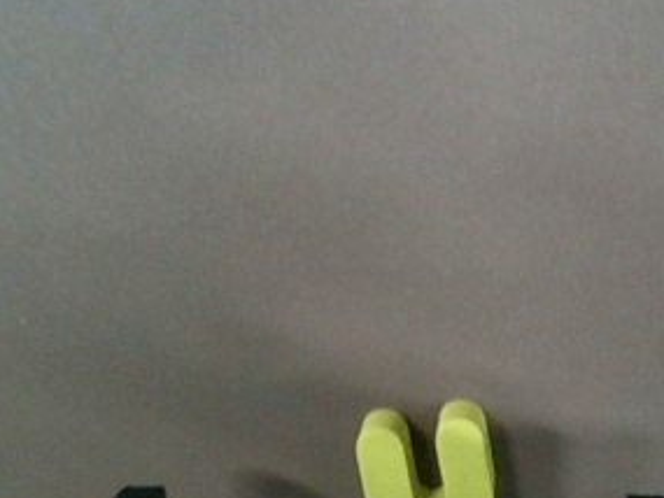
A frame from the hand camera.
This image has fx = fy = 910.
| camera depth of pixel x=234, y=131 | 158 mm |
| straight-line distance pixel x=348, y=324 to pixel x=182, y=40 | 57 mm |
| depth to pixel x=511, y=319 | 158 mm |
